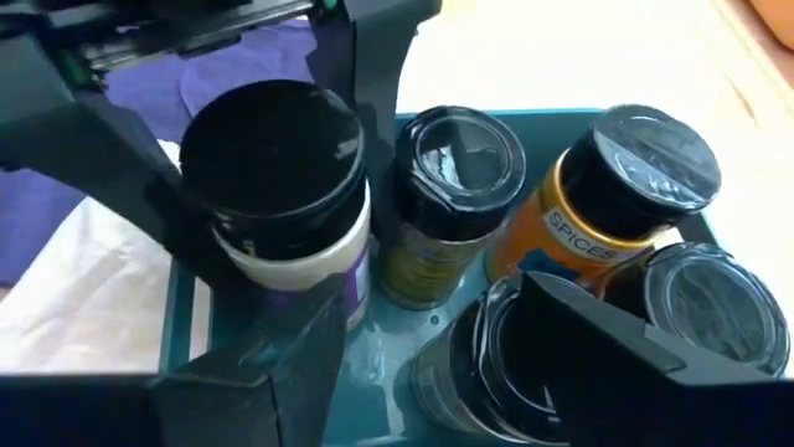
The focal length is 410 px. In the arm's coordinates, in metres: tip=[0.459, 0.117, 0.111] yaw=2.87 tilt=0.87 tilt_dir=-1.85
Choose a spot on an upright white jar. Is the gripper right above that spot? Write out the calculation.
Upright white jar: at (292, 204)
Going straight down, the gripper lands at: (417, 360)
Gap right in the image ~ -0.034 m
Gap up in the image ~ 0.010 m
Image right, in the arm's axes = (cos(yaw), sin(yaw)) = (cos(2.87), sin(2.87)) = (-0.963, 0.268)
Image up, in the arm's axes = (-sin(yaw), cos(yaw)) = (-0.268, -0.963)
Move = gap right * image right + gap up * image up = -0.034 * (-0.963, 0.268) + 0.010 * (-0.268, -0.963) = (0.030, -0.019) m
Goal = tip + move = (0.459, 0.117) + (0.030, -0.019) = (0.489, 0.098) m
Distance to move = sqrt(0.030**2 + (-0.019)**2) = 0.036 m
Lined up (within 0.02 m)? 0.036 >= 0.02, so no
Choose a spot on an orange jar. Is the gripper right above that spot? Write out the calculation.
Orange jar: at (609, 204)
Going straight down, the gripper lands at: (417, 360)
Gap right in the image ~ 0.061 m
Gap up in the image ~ 0.035 m
Image right, in the arm's axes = (cos(yaw), sin(yaw)) = (cos(2.87), sin(2.87)) = (-0.963, 0.268)
Image up, in the arm's axes = (-sin(yaw), cos(yaw)) = (-0.268, -0.963)
Move = gap right * image right + gap up * image up = 0.061 * (-0.963, 0.268) + 0.035 * (-0.268, -0.963) = (-0.068, -0.017) m
Goal = tip + move = (0.459, 0.117) + (-0.068, -0.017) = (0.391, 0.100) m
Distance to move = sqrt((-0.068)**2 + (-0.017)**2) = 0.070 m
Lined up (within 0.02 m)? 0.070 >= 0.02, so no
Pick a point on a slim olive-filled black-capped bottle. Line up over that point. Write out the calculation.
Slim olive-filled black-capped bottle: at (448, 204)
Going straight down, the gripper lands at: (417, 360)
Gap right in the image ~ 0.006 m
Gap up in the image ~ 0.029 m
Image right, in the arm's axes = (cos(yaw), sin(yaw)) = (cos(2.87), sin(2.87)) = (-0.963, 0.268)
Image up, in the arm's axes = (-sin(yaw), cos(yaw)) = (-0.268, -0.963)
Move = gap right * image right + gap up * image up = 0.006 * (-0.963, 0.268) + 0.029 * (-0.268, -0.963) = (-0.014, -0.026) m
Goal = tip + move = (0.459, 0.117) + (-0.014, -0.026) = (0.445, 0.091) m
Distance to move = sqrt((-0.014)**2 + (-0.026)**2) = 0.030 m
Already lined up (within 0.02 m)? 0.030 >= 0.02, so no
